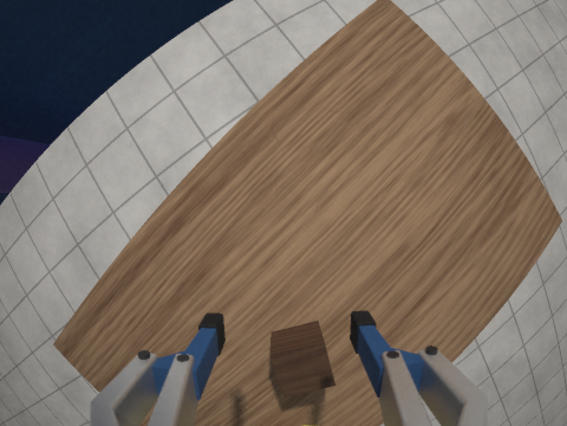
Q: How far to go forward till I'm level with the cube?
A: 6.7 centimetres more.
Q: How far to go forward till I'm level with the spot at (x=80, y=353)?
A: 10.4 centimetres more.
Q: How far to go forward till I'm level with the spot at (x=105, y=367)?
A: 10.4 centimetres more.
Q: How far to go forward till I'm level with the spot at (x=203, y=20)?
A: 11.1 centimetres more.
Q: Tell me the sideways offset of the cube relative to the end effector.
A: 1.0 centimetres right to line up with the cube.
